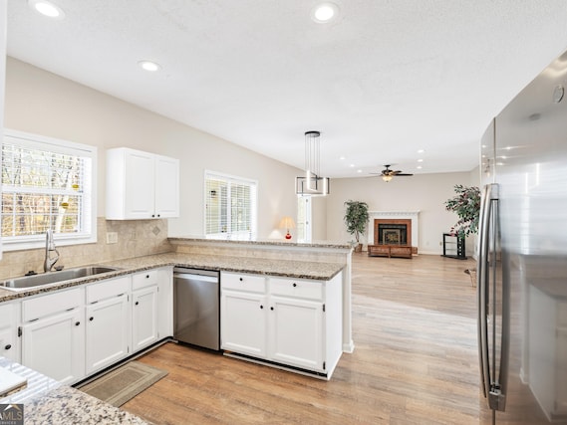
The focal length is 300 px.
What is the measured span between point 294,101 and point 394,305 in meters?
3.38

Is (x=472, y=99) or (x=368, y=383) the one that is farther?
(x=472, y=99)

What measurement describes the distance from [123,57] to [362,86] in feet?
7.46

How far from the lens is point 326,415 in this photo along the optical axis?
2.18m

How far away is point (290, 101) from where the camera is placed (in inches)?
140

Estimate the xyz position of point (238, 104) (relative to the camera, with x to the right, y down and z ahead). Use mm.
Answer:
(-543, -1311, 3660)

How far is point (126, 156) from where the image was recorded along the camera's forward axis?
3229 millimetres

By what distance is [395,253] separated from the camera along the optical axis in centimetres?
963

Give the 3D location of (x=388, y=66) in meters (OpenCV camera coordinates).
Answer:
(0.95, -1.33, 2.76)

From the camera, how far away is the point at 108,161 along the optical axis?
3.31 meters

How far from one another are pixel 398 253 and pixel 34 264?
906 cm

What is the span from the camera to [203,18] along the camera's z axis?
2086 mm

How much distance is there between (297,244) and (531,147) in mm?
2418

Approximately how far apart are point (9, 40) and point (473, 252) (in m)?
10.8

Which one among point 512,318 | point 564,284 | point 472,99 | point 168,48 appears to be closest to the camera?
point 564,284

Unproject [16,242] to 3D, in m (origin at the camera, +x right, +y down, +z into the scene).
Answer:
(-2.31, 0.26, 2.59)

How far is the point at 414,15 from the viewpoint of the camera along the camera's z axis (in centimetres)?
208

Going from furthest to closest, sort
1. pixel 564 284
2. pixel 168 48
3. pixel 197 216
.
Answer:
pixel 197 216
pixel 168 48
pixel 564 284

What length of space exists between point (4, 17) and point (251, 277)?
2.61m

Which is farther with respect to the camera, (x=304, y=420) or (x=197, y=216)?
(x=197, y=216)

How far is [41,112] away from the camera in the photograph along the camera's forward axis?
109 inches

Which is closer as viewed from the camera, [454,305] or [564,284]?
[564,284]

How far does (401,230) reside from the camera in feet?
34.1
